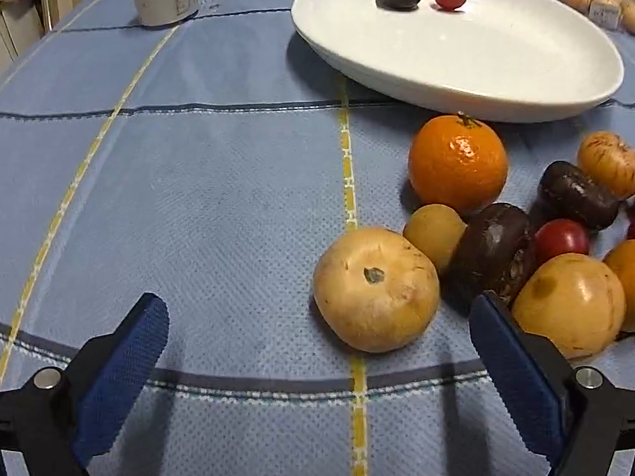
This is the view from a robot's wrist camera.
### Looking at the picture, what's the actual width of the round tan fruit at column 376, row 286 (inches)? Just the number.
1.7

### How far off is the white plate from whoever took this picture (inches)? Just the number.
10.8

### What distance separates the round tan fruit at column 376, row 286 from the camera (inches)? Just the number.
4.9

